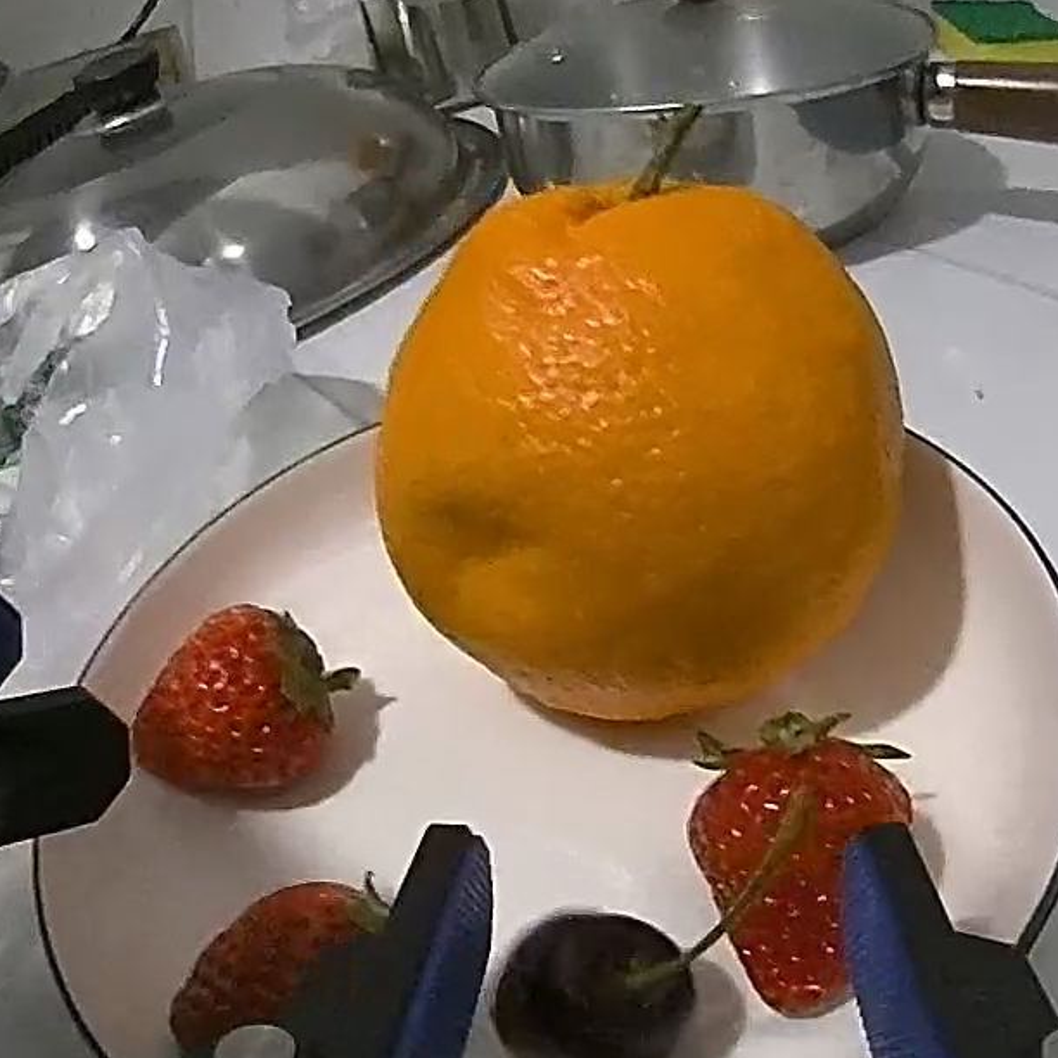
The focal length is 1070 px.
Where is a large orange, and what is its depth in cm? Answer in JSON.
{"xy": [637, 474], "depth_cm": 14.7}
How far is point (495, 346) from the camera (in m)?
0.153
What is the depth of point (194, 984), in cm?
14.1
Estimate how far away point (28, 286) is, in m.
0.288
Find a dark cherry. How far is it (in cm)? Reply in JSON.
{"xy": [578, 1012], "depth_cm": 12.0}
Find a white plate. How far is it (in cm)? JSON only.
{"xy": [962, 652], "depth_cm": 19.0}
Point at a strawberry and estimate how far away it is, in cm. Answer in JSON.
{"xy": [242, 699], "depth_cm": 18.1}
